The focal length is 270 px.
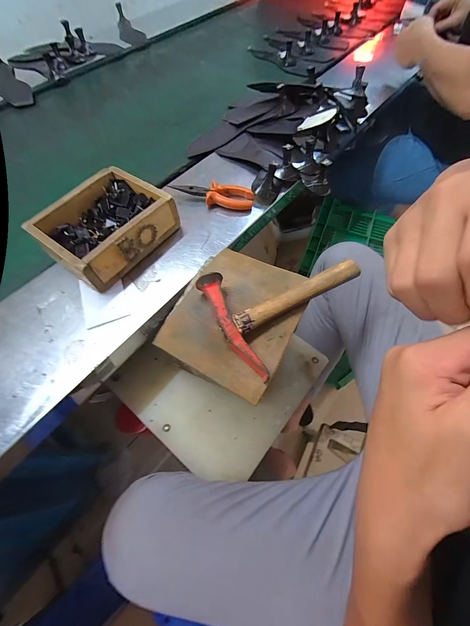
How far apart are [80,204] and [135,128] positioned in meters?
0.316

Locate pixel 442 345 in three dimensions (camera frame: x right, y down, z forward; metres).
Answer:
(0.106, 0.016, 0.136)

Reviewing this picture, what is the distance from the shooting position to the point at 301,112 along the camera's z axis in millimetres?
560

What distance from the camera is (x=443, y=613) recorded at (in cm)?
19.7

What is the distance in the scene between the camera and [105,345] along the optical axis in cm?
37.5

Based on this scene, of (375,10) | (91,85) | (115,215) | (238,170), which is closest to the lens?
(115,215)

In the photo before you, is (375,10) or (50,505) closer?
(50,505)

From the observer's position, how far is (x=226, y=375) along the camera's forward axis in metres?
0.317

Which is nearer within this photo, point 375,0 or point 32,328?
point 32,328

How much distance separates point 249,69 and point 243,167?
46.3cm

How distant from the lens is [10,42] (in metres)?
1.422

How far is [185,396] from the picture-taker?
44.6 centimetres

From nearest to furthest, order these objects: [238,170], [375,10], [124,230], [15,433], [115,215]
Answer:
[15,433], [124,230], [115,215], [238,170], [375,10]

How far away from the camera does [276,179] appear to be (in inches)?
19.81

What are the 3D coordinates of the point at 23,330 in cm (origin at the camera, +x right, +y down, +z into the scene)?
(-30.3, 2.5, 38.5)

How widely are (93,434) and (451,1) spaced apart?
1.556m

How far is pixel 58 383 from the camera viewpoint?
0.349 meters

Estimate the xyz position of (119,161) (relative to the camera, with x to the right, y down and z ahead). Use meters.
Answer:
(-0.255, -0.336, 0.595)

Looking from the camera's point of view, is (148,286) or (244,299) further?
(148,286)

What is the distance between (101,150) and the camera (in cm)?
60.5

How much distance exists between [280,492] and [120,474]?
32.77 inches

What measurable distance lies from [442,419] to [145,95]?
0.944 meters

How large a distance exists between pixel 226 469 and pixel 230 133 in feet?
2.152
